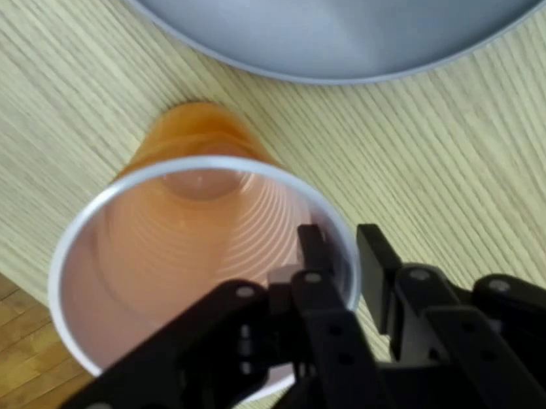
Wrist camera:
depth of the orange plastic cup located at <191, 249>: 23 centimetres
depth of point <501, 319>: 12 centimetres
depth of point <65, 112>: 23 centimetres
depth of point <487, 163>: 27 centimetres
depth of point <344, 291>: 15 centimetres
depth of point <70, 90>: 23 centimetres
